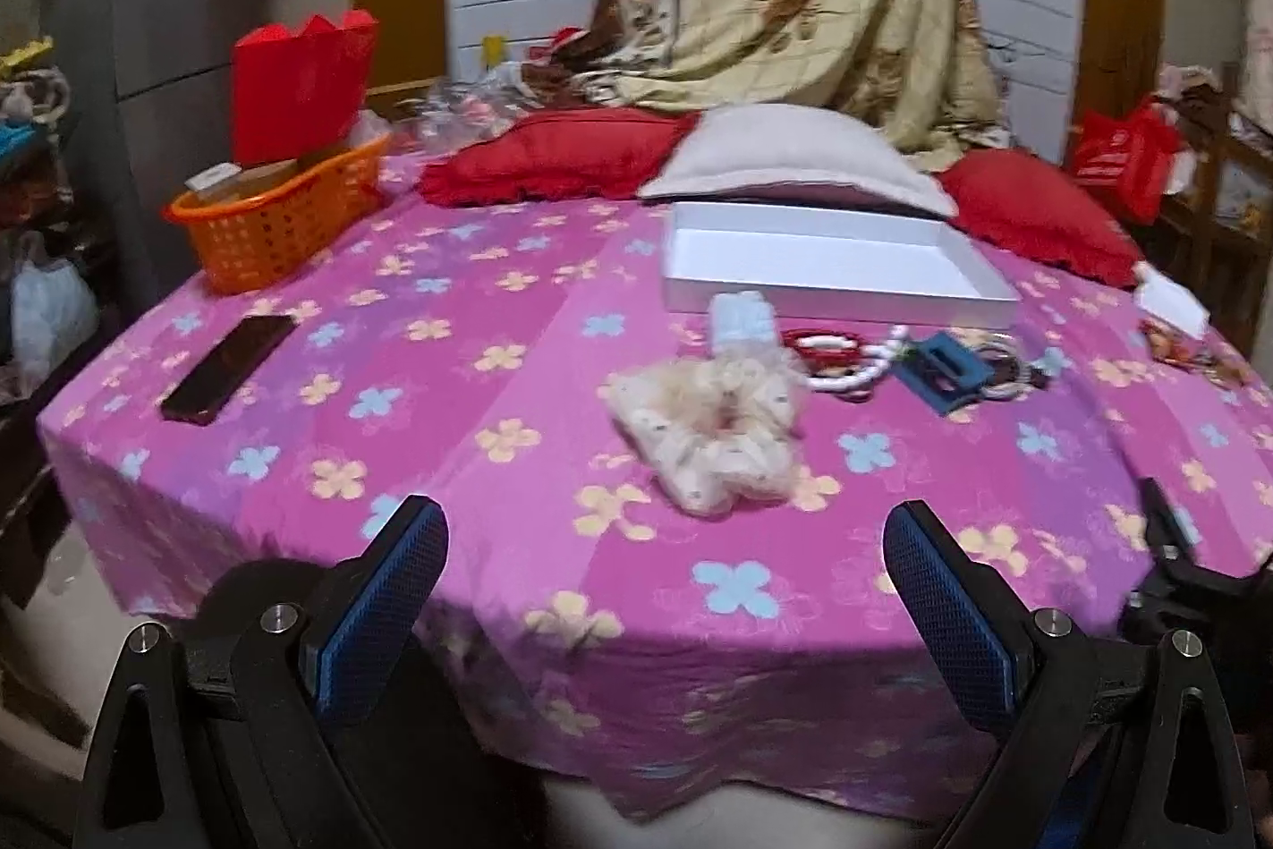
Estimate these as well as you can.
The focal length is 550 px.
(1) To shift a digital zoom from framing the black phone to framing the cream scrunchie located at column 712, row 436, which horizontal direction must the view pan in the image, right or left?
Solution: right
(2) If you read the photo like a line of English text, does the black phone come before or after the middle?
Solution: before
